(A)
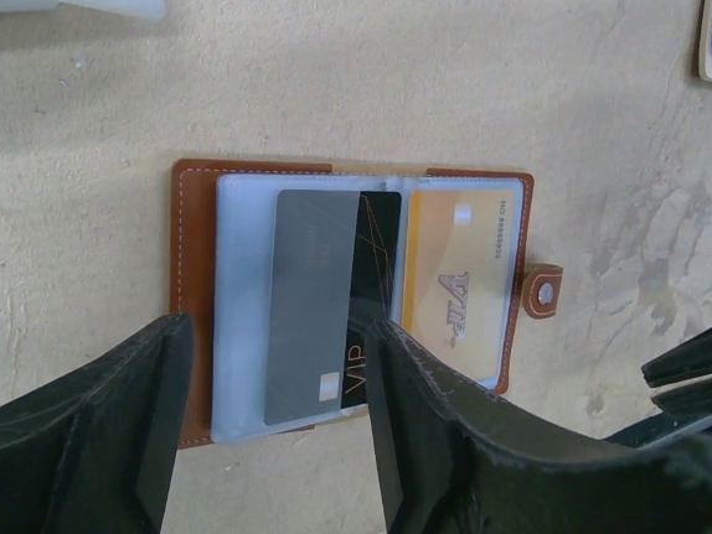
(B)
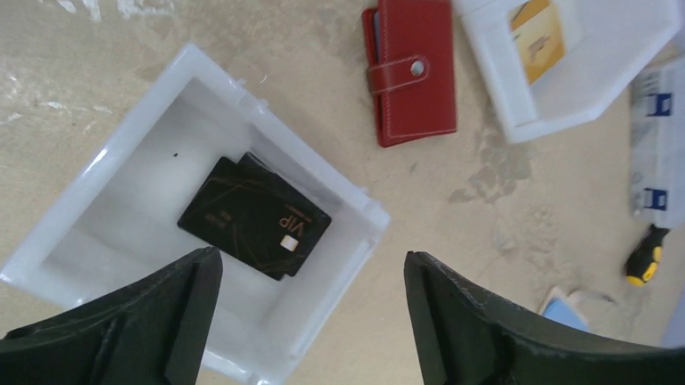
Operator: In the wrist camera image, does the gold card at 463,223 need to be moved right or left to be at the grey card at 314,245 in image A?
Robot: Left.
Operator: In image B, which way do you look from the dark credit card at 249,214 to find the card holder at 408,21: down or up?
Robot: Up.
